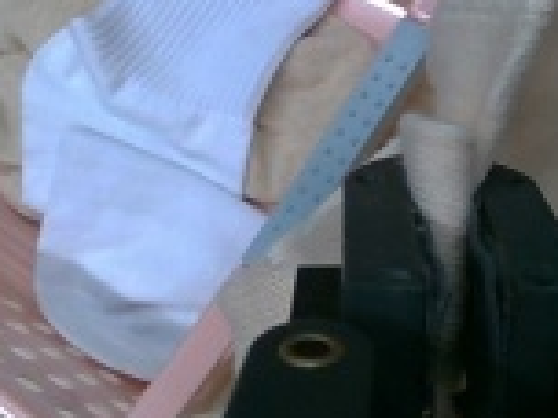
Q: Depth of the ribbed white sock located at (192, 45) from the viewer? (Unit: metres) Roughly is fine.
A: approximately 0.30 m
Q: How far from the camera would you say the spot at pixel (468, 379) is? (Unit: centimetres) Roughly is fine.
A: approximately 9 cm
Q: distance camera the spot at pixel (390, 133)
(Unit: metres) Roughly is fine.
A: approximately 0.22 m
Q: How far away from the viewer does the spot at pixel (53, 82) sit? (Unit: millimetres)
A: approximately 295 mm
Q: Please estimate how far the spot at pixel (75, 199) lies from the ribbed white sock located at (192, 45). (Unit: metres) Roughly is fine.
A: approximately 0.07 m
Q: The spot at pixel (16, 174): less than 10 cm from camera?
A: no
